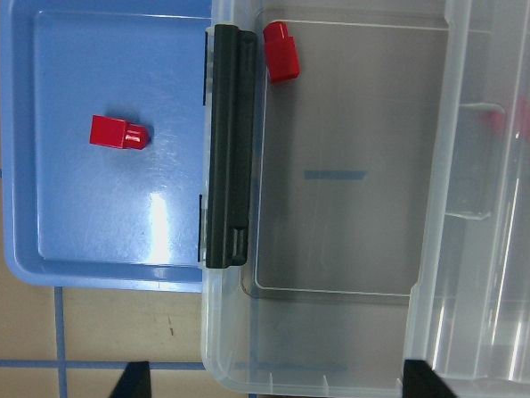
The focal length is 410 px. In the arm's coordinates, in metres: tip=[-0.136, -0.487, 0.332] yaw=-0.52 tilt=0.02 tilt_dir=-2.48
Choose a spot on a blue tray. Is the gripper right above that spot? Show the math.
Blue tray: at (97, 216)
Spot straight below the gripper: (260, 230)
Error right in the picture ~ -0.191 m
Error up in the picture ~ 0.018 m
Picture right, in the arm's axes = (cos(yaw), sin(yaw)) = (cos(-0.52), sin(-0.52)) = (0.868, -0.497)
Picture up, in the arm's axes = (-sin(yaw), cos(yaw)) = (0.497, 0.868)
Move = error right * picture right + error up * picture up = -0.191 * (0.868, -0.497) + 0.018 * (0.497, 0.868) = (-0.157, 0.111) m
New position = tip + move = (-0.136, -0.487) + (-0.157, 0.111) = (-0.293, -0.376) m
Length of the move = sqrt((-0.157)**2 + 0.111**2) = 0.192 m
Lined up (within 0.02 m)? 0.192 >= 0.02, so no
